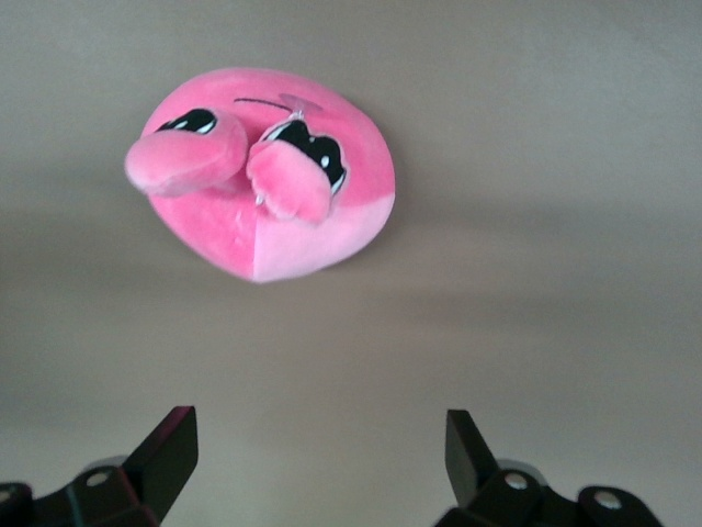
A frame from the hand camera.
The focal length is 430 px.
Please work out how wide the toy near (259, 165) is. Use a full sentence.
The span of the toy near (259, 165) from edge to edge is 16.4 centimetres.
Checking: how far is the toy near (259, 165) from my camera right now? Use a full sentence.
Along the camera's viewing axis, the toy near (259, 165) is 20.8 centimetres out.
